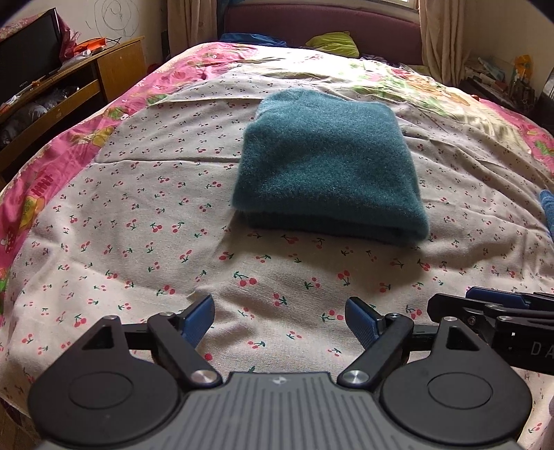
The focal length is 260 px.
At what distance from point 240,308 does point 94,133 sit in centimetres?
47.1

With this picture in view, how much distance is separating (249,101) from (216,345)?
0.444 meters

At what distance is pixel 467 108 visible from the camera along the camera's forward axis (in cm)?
63.7

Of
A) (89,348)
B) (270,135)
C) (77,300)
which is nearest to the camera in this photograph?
(89,348)

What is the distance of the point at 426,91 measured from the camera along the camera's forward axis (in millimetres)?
690

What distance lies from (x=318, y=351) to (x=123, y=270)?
0.209m

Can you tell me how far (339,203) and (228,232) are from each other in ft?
0.374

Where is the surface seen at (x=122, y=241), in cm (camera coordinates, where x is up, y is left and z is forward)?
(-0.1, 18.4, 26.1)

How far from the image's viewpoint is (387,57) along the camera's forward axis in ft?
5.022

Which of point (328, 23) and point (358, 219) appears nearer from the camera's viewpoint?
point (358, 219)

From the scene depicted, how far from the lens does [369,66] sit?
842mm

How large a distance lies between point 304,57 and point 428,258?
3.217ft

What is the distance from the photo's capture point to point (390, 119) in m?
0.332

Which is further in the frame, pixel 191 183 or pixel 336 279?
pixel 191 183

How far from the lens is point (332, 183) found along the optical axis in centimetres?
24.5

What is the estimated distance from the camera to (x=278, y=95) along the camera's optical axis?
0.355 meters

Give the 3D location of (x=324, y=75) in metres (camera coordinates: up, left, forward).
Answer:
(0.466, -0.128, 0.616)

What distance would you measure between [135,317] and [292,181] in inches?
7.56

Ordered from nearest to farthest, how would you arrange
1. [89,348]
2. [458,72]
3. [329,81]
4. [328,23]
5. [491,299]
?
[89,348] < [491,299] < [329,81] < [458,72] < [328,23]

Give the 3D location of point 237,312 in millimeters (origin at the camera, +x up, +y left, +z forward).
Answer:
(-54, 31, 185)

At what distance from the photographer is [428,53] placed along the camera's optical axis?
133.0cm

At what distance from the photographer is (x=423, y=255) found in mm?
266

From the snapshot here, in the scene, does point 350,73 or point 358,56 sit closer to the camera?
point 350,73
